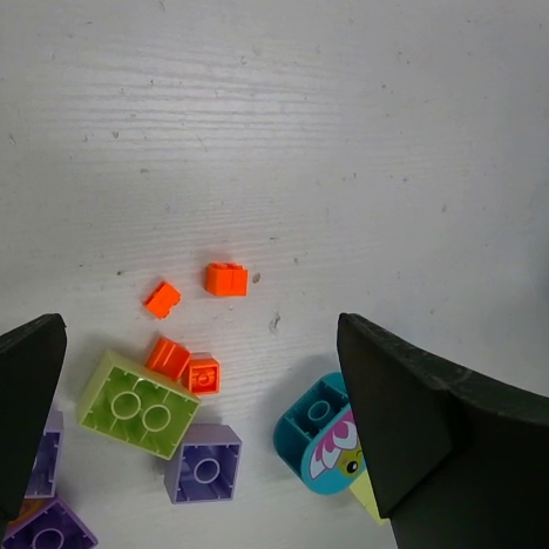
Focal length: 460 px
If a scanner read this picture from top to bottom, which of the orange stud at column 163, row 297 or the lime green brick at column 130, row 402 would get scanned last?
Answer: the lime green brick
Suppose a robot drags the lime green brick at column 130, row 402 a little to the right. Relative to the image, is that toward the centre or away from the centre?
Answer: toward the centre
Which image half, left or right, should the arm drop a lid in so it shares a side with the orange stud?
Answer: left
